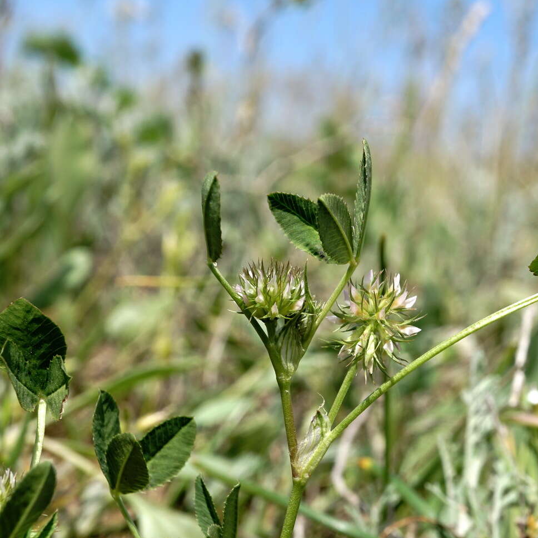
### I'm curious how long the green leaflet at column 362, row 200 is. Tell me briefly.
It's 0.6 in long.

### Do you know how wide the white clover flower head at column 375, row 320 is? Tell me briefly.
Somewhere near 0.4 in.

### What's the camera depth reading for the green leaflet at column 362, row 200? Tell me briefly.
5.5 in, roughly.

